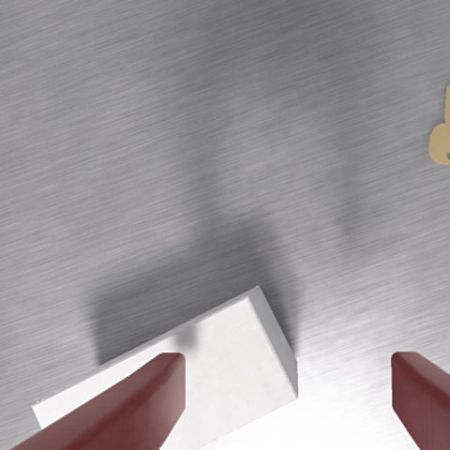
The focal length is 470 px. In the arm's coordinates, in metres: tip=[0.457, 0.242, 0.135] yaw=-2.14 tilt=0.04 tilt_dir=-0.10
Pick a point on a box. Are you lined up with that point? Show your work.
Box: pixel (218, 372)
Where the gripper would land: (289, 337)
Error right in the image ≈ -0.027 m
Error up in the image ≈ -0.003 m
Image right, in the arm's axes = (cos(yaw), sin(yaw)) = (cos(-2.14), sin(-2.14)) = (-0.539, -0.842)
Image up, in the arm's axes = (-sin(yaw), cos(yaw)) = (0.842, -0.539)
Move = error right × image right + error up × image up = -0.027 × (-0.539, -0.842) + (-0.003) × (0.842, -0.539) = (0.012, 0.024) m
New position = tip + move = (0.457, 0.242) + (0.012, 0.024) = (0.469, 0.266) m
Distance to move = √(0.012² + 0.024²) = 0.027 m
Lined up (within 0.02 m)? 0.027 ≥ 0.02, so no
